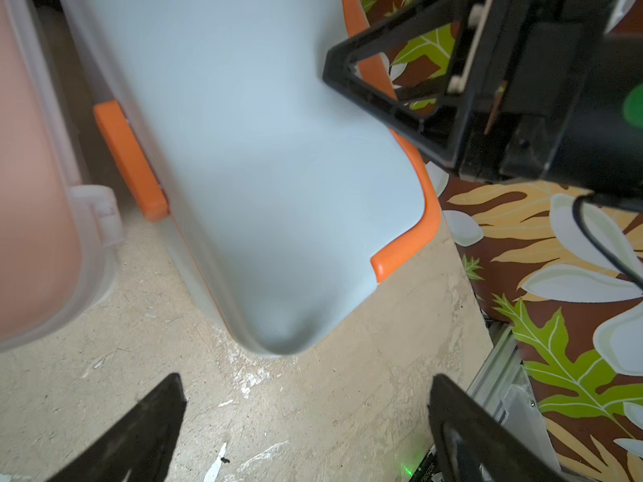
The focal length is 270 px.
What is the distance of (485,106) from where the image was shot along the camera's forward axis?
9.6cm

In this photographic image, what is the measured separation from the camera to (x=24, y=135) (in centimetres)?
7.8

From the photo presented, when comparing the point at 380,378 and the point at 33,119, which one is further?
the point at 380,378

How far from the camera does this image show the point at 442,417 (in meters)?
0.09

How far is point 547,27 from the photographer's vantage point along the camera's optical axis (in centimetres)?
9.2

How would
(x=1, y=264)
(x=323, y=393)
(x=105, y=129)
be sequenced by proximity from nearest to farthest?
(x=1, y=264), (x=105, y=129), (x=323, y=393)

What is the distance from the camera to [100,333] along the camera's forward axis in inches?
7.78

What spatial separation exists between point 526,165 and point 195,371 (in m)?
0.26

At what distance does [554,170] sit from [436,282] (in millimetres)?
329

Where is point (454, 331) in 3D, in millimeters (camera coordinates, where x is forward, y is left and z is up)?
(439, -208, -134)

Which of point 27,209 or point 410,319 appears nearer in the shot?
point 27,209

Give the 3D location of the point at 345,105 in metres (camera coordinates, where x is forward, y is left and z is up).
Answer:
(0.149, -0.013, 0.070)

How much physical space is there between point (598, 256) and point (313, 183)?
0.45m

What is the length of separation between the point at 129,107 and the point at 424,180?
0.534 feet

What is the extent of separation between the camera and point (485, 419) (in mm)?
76

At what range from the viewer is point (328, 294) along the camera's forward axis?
0.13 m

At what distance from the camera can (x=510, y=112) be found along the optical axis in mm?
100

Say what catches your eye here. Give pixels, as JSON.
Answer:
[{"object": "thin black wire", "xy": [613, 260]}]
